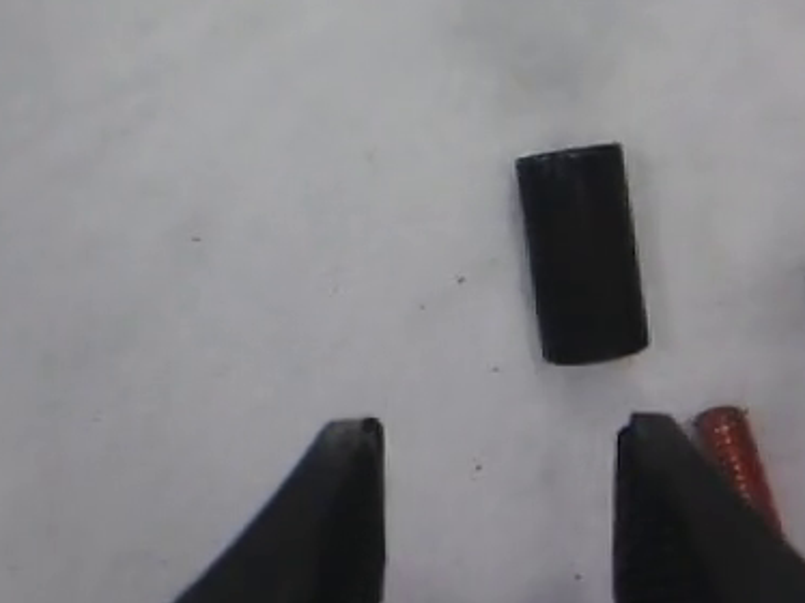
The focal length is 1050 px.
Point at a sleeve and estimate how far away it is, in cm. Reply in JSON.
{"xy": [580, 253], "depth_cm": 17.3}
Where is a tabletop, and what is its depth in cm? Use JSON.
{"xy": [121, 125], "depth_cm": 18.6}
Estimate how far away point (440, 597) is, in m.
0.190
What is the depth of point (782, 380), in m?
0.186
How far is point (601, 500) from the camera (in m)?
0.188
